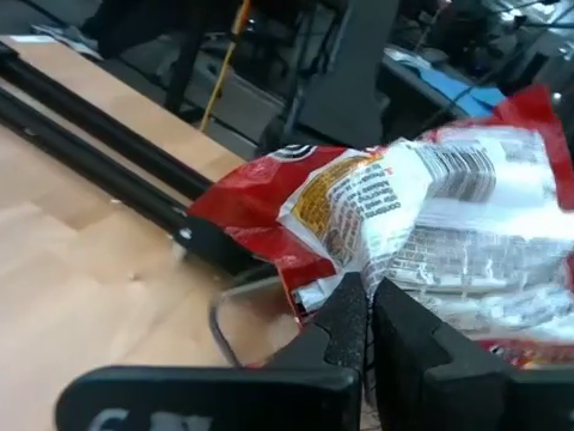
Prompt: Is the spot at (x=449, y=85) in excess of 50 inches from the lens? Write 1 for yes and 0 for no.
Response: 0

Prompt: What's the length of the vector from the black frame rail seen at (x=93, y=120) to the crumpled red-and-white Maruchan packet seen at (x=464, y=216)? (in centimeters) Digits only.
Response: 39.0

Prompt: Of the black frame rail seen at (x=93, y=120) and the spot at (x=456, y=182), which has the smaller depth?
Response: spot at (x=456, y=182)

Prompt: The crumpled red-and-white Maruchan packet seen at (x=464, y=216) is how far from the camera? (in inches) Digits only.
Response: 4.7

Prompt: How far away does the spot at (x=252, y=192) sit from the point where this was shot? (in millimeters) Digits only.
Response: 128

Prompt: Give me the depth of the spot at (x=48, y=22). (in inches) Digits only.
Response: 96.5

